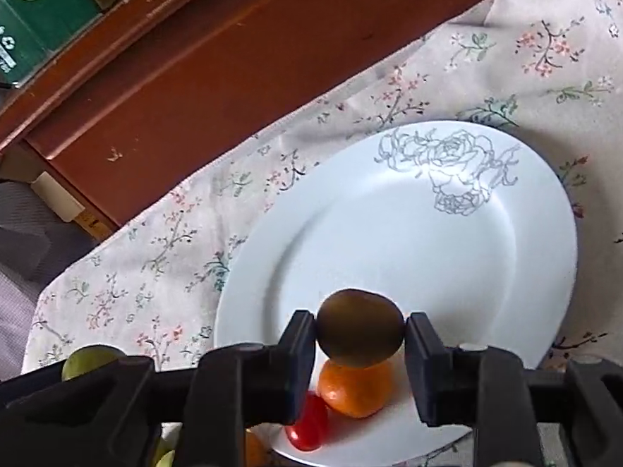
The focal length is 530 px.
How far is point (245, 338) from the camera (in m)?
0.282
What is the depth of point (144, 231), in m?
0.433
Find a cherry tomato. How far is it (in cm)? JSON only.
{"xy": [307, 434], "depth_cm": 20.8}
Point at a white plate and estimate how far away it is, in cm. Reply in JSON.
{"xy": [448, 218], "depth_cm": 27.6}
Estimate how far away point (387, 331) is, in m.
0.138
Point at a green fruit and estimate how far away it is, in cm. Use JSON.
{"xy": [358, 323], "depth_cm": 13.8}
